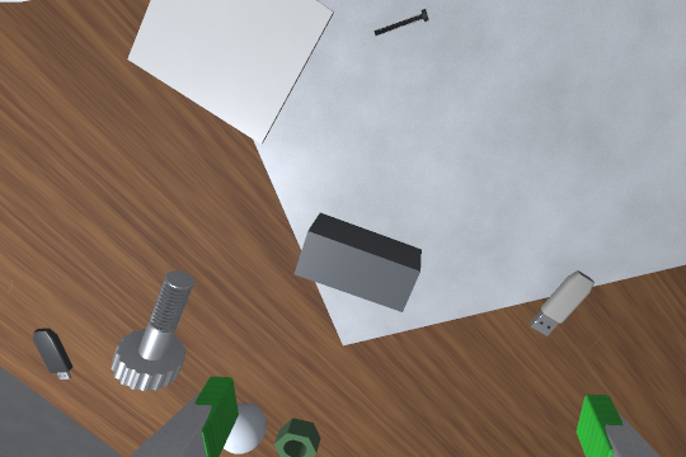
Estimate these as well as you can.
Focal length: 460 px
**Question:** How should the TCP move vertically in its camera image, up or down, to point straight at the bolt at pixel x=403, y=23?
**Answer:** Up.

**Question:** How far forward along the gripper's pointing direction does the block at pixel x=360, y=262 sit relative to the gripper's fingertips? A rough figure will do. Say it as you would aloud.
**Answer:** Twelve centimetres.

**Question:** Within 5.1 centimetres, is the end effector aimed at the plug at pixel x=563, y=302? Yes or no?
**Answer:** No.

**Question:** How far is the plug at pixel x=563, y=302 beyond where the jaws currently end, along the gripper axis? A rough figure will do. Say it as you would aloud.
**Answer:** Thirteen centimetres.

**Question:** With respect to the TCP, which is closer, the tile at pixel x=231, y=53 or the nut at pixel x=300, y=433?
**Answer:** The tile.

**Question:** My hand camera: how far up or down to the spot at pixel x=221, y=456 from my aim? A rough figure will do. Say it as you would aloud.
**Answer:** Down twenty centimetres.

